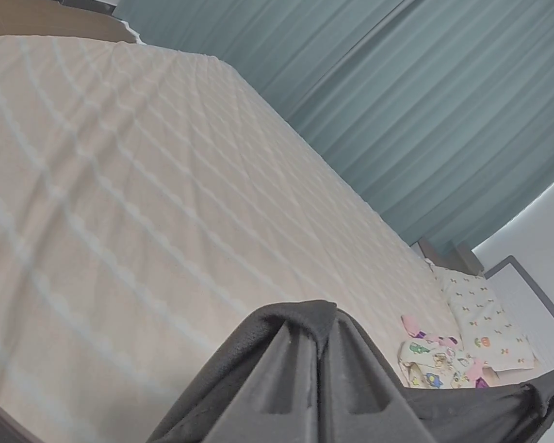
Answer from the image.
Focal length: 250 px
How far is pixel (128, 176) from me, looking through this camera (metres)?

0.360 metres.

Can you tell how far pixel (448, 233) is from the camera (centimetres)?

160.2 centimetres.

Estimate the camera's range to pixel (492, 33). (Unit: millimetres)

899 millimetres.

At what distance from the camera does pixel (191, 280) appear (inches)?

13.4 inches.

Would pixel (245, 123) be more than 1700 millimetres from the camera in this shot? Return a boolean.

False

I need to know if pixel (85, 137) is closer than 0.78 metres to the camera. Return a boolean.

True

